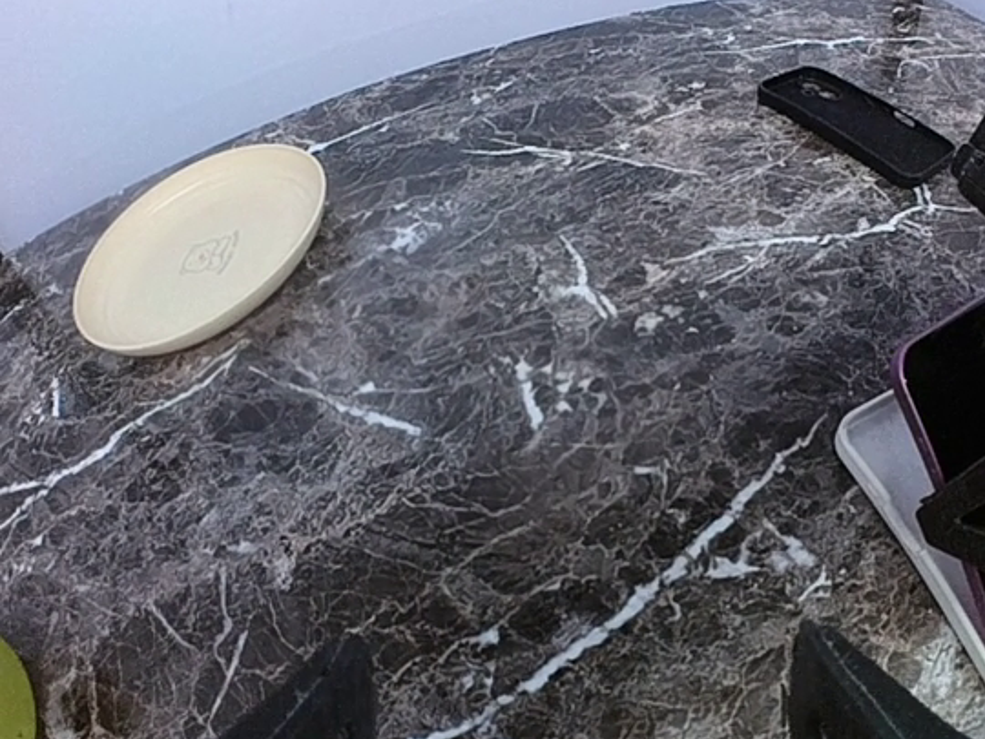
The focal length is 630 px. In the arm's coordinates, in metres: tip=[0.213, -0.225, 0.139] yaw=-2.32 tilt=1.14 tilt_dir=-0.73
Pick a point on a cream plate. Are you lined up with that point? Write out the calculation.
Cream plate: at (192, 258)
Where the gripper would land if it went straight down: (600, 735)
Gap right in the picture ≈ -0.270 m
Gap up in the picture ≈ 0.269 m
Picture right, in the arm's axes = (cos(yaw), sin(yaw)) = (cos(-2.32), sin(-2.32)) = (-0.681, -0.732)
Picture up, in the arm's axes = (-sin(yaw), cos(yaw)) = (0.732, -0.681)
Move = gap right × picture right + gap up × picture up = -0.270 × (-0.681, -0.732) + 0.269 × (0.732, -0.681) = (0.381, 0.014) m
New position = tip + move = (0.213, -0.225) + (0.381, 0.014) = (0.594, -0.211) m
Distance to move = √(0.381² + 0.014²) = 0.381 m
Lined up (within 0.02 m)? 0.381 ≥ 0.02, so no
